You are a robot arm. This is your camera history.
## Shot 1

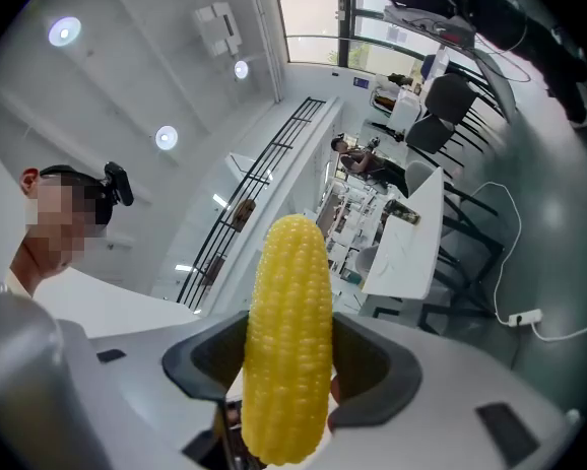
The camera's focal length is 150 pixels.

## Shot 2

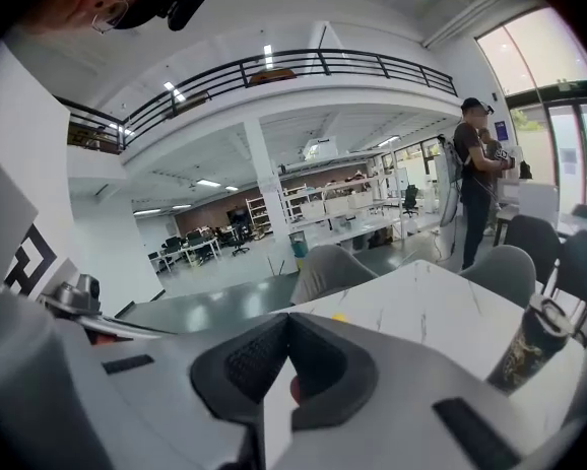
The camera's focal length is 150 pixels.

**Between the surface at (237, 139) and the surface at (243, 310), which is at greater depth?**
The surface at (237, 139).

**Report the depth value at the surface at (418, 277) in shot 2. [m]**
0.47 meters.

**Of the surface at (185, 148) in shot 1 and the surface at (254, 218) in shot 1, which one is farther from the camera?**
The surface at (185, 148) in shot 1.

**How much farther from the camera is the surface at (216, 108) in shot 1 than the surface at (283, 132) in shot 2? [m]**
0.83 meters.

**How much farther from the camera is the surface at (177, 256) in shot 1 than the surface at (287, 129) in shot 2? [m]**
1.85 meters.

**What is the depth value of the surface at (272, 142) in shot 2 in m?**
3.35 meters.

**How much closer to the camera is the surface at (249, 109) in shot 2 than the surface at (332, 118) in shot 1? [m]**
2.05 meters.

